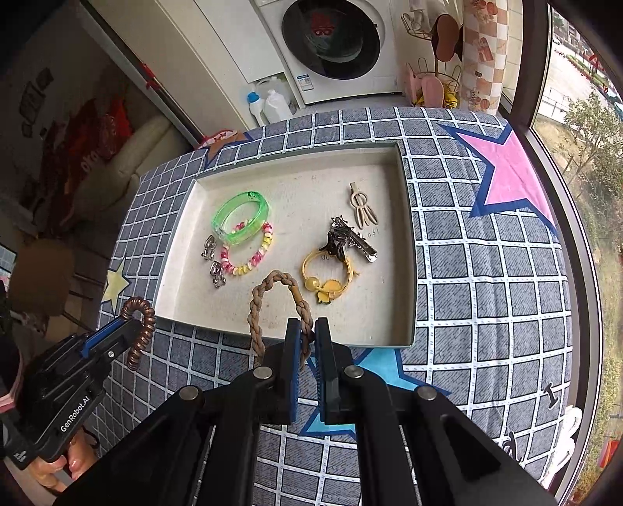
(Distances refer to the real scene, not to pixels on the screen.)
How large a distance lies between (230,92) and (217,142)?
2.741 ft

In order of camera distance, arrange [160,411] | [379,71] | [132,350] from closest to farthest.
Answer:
[160,411], [132,350], [379,71]

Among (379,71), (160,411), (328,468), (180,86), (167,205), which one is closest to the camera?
(160,411)

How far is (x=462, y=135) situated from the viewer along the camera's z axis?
0.776 feet

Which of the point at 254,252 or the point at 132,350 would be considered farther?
the point at 254,252

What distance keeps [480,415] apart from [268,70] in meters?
1.516

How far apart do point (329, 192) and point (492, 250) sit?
189 mm

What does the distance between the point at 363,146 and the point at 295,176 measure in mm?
95

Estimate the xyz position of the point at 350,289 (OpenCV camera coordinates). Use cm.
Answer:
(4.2, 2.2, 21.7)

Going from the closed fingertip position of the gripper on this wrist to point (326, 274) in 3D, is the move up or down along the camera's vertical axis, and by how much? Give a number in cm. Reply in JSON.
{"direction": "up", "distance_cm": 2.8}

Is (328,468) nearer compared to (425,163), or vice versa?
(328,468)

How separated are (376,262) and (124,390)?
16.57 inches

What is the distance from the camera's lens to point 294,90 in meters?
1.104

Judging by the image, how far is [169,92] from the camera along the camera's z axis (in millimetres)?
734

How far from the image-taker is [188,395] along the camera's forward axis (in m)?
0.059

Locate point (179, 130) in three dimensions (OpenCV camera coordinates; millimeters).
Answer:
(-703, -758, 1054)

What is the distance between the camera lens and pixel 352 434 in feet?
0.563

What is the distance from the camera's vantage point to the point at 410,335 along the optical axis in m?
0.166

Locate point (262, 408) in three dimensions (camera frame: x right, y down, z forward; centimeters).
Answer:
(-1.3, 4.3, 6.3)

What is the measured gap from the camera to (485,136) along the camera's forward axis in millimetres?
225

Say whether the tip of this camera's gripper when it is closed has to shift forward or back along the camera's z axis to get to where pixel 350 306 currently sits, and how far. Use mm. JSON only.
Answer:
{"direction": "forward", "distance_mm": 82}

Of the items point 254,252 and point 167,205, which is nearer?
point 254,252

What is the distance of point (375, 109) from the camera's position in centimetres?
29.1

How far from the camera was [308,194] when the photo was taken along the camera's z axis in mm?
271

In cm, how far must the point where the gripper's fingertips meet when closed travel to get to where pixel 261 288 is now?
4.1

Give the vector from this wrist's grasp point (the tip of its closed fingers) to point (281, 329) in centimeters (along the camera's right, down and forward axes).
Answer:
(-2.4, 2.6, 9.7)
